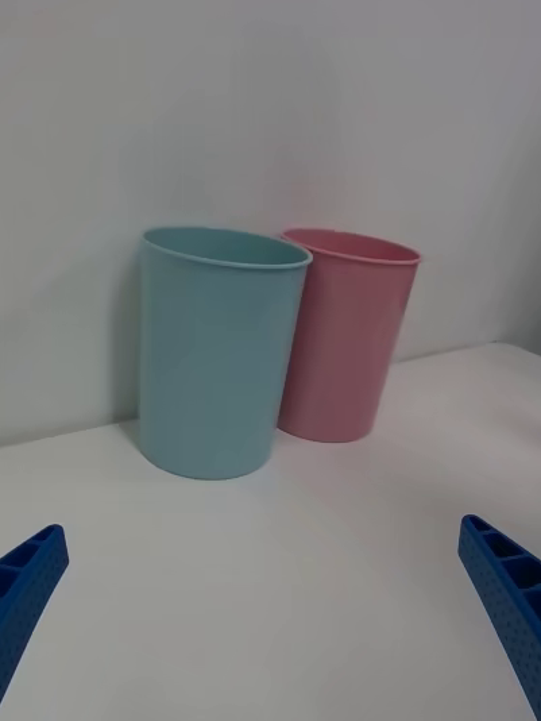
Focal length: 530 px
How far into the scene is the light blue bin located at column 209, row 355, counting from the camera? Report lengths in mm. Just the number.
476
How far off is the spot at column 120, row 642 from whoever took this picture? Report lengths in mm. Just the number.
341
What depth does the camera see the pink bin located at column 344, row 344 at? Report lengths in mm. Just the number.
585
The pink bin located at column 344, row 344 is how far from the spot at column 120, row 642? Report lengths in mm. Just the number.
365
What's the camera's distance to the spot at column 294, row 203? Report lengths in mm. Just the number.
653
